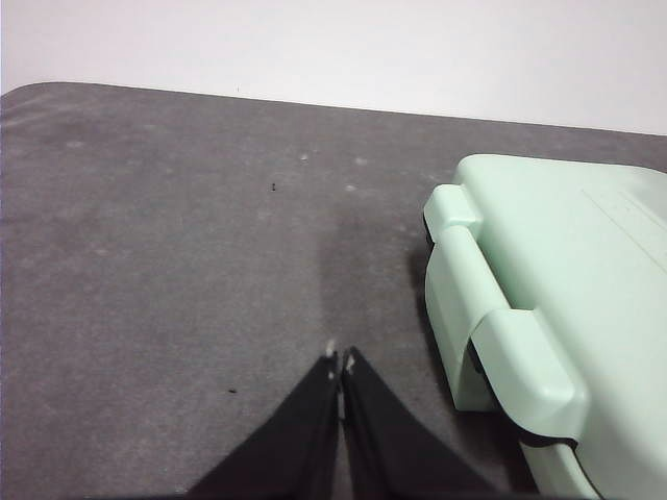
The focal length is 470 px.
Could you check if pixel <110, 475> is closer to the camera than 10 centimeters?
no

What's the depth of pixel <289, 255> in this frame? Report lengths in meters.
It's about 0.358 meters away.

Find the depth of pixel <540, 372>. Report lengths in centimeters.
It's 17.9 centimeters away.

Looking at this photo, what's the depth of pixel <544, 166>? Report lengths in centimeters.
Around 33.2 centimeters.

